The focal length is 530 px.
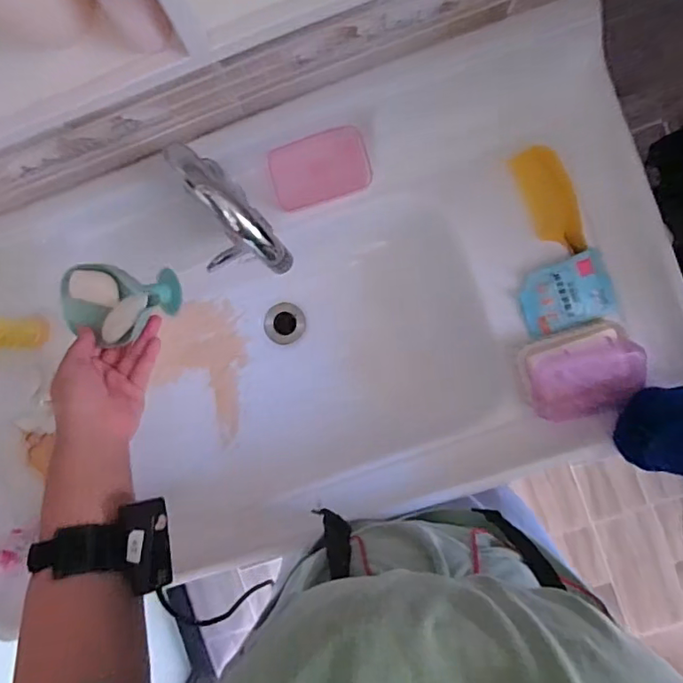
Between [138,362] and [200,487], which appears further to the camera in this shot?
[200,487]

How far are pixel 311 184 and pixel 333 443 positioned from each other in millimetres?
353

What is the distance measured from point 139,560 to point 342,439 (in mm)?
385

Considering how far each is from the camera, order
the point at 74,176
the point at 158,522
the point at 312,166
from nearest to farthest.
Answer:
1. the point at 158,522
2. the point at 74,176
3. the point at 312,166

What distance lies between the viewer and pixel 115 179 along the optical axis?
1.928 ft

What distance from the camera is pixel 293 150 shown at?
23.90 inches

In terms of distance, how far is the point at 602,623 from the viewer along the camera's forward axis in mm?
298

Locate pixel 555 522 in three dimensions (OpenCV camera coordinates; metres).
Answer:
(0.547, 0.468, 1.405)

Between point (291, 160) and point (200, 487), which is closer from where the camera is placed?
point (291, 160)

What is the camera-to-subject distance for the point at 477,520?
1.901 ft

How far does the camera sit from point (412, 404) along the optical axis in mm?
733

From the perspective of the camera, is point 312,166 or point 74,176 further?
point 312,166

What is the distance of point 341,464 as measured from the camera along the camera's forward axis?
2.435 feet

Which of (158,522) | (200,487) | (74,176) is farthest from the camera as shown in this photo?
(200,487)

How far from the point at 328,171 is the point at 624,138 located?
0.33 m

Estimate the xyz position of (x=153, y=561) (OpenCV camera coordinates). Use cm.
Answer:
(-14.8, 17.2, 40.6)

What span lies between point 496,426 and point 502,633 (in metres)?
0.41

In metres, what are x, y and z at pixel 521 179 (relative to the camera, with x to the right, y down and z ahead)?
(0.208, -0.189, 0.639)

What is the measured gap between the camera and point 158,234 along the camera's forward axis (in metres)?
0.68

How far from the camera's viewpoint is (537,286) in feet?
2.07

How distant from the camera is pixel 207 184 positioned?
1.293 ft

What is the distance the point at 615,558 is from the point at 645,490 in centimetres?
19.0

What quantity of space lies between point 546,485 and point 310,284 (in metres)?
0.97
